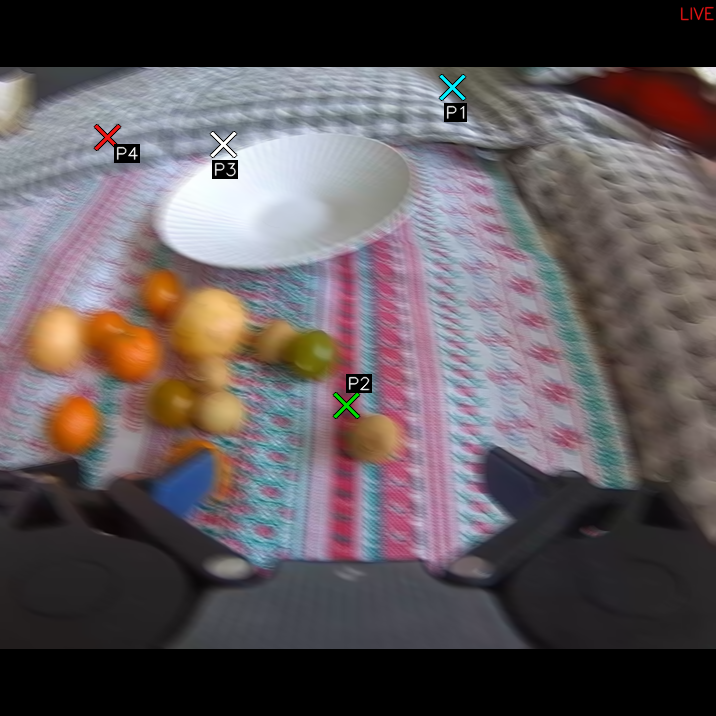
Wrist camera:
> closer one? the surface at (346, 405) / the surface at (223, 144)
The surface at (346, 405)
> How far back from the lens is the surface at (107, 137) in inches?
Approximately 15.7in
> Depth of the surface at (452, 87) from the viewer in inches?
Approximately 21.7in
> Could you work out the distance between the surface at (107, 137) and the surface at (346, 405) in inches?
Approximately 19.1in
